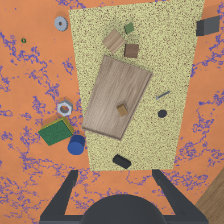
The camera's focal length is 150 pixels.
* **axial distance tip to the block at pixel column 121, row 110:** 252 mm
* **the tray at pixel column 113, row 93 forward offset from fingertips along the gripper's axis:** 258 mm
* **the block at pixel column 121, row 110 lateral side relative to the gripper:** right
